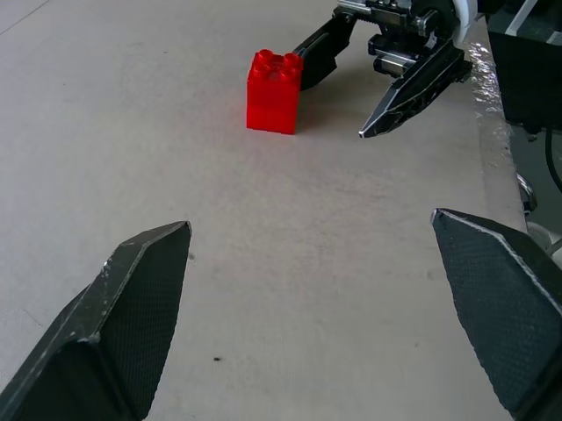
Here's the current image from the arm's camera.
Side to side, the width of the small red studded plastic cube is about 3.2 centimeters.
Measured end to end, the small red studded plastic cube is approximately 4.6 centimeters.
The small red studded plastic cube has a depth from the camera of 20.8 centimeters.
